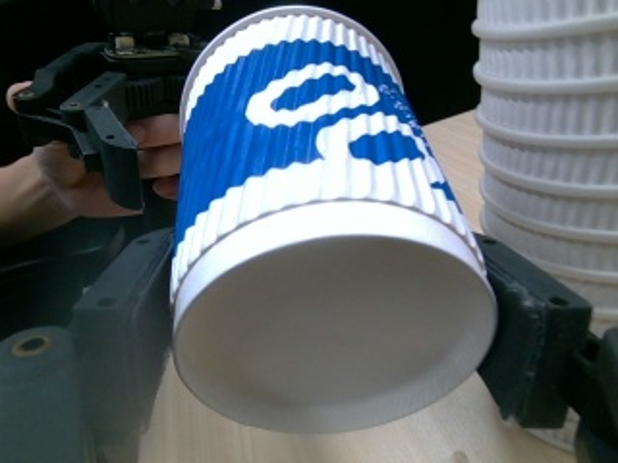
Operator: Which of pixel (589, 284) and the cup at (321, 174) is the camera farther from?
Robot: pixel (589, 284)
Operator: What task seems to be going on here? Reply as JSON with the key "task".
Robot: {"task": "gripping and handling a paper cup"}
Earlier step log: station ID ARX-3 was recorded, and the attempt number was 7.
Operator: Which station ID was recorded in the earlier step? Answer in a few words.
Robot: ARX-3
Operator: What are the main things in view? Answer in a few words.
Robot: Paper cup, stacked white cups, grippers, a hand, wooden tabletop
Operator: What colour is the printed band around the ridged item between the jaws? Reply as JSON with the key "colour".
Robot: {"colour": "blue"}
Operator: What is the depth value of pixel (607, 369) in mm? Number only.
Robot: 65
